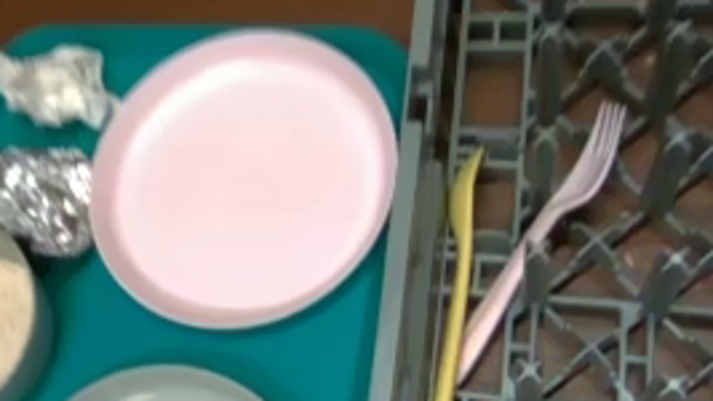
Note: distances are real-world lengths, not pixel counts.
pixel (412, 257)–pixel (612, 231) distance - 11.3 cm
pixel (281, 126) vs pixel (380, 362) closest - Pixel (380, 362)
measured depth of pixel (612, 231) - 45.4 cm
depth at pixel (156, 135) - 53.3 cm
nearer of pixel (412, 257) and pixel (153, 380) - Pixel (412, 257)
